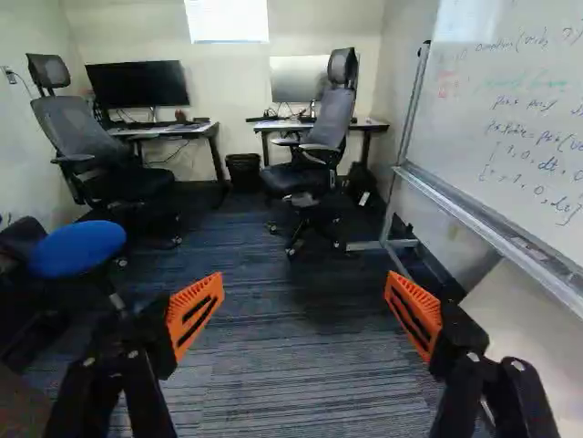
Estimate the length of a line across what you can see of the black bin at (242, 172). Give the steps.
Physical size ≈ 40.3 cm
Edge pixels: (242, 154), (244, 191)
Size in the image = √((244 − 242)² + (191 − 154)²) = 37 px
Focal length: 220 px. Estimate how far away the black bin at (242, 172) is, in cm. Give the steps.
Depth = focal length × physical size / size in the image = 220 × 40.3 / 37 = 239.6 cm
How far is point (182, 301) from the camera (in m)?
0.137
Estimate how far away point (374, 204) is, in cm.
225.2
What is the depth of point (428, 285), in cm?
135.3
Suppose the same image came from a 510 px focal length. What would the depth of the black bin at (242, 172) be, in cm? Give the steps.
Depth = focal length × physical size / size in the image = 510 × 40.3 / 37 = 555.5 cm
